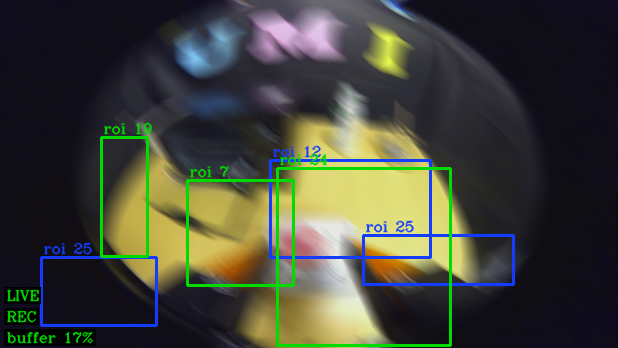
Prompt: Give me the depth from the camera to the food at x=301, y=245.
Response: 24.9 cm.

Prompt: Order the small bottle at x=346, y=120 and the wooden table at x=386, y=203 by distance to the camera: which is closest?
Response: The wooden table.

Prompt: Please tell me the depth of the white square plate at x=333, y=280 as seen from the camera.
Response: 20.4 cm.

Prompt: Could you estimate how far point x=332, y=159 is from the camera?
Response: 42.0 cm.

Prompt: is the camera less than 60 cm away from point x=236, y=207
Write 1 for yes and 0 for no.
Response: 1

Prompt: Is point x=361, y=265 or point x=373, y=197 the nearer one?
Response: Point x=361, y=265.

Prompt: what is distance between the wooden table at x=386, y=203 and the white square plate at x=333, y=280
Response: 21.4 cm.

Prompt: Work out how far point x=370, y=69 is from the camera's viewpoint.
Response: 49.7 cm.

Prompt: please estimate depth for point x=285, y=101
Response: 21.9 cm.

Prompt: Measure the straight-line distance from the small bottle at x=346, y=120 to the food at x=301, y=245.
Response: 34.1 cm.

